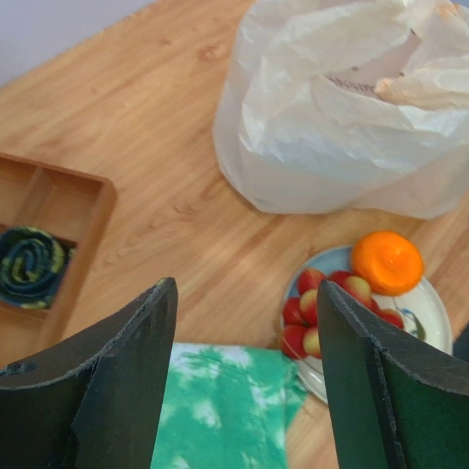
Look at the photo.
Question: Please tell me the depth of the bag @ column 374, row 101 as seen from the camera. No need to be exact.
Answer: 0.34 m

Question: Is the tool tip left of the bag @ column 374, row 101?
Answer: yes

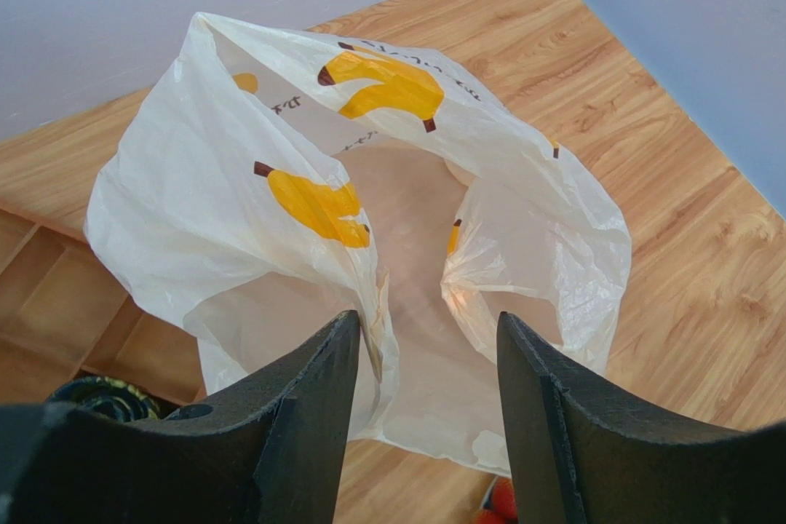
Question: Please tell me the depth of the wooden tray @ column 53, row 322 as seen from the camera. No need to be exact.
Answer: 0.38 m

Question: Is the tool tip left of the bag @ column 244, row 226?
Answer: no

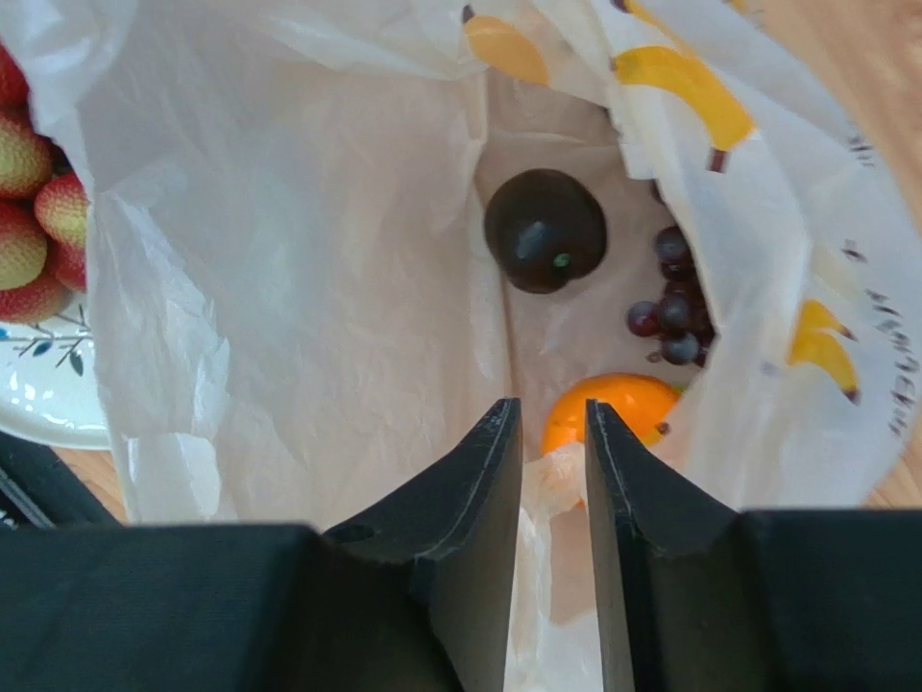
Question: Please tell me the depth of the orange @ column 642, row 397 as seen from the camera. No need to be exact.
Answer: 0.33 m

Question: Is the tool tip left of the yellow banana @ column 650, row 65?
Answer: yes

